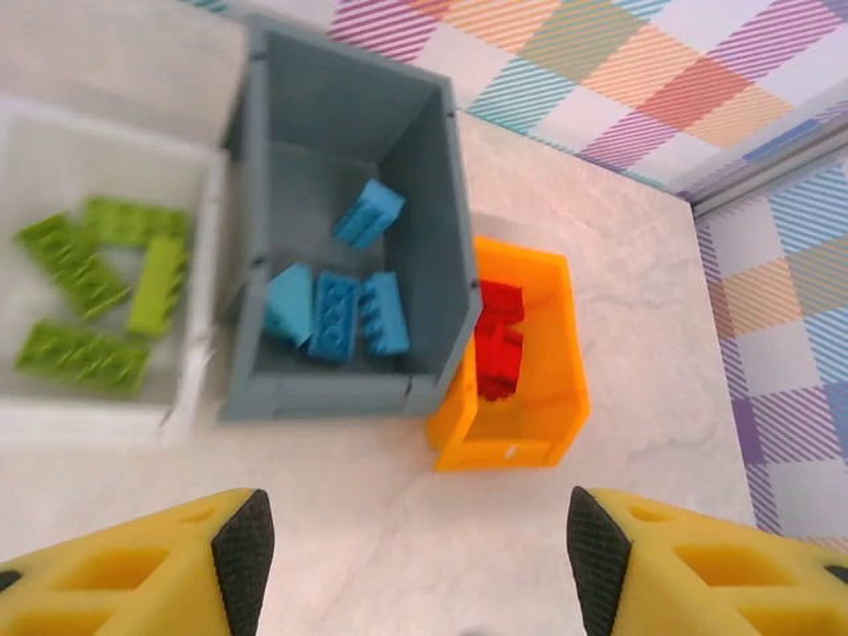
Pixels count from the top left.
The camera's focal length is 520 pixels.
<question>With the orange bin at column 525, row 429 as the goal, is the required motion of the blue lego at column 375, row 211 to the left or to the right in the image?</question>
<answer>right</answer>
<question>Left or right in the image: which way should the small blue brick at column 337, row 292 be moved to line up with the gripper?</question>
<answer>right</answer>
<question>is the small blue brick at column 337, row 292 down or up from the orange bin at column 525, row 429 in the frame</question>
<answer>up</answer>
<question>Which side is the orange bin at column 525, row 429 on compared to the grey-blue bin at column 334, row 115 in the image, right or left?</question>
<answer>right</answer>
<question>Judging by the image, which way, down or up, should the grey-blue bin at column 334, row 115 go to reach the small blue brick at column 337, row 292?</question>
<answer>down</answer>
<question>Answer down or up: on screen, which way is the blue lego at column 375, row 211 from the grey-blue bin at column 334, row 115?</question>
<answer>down</answer>
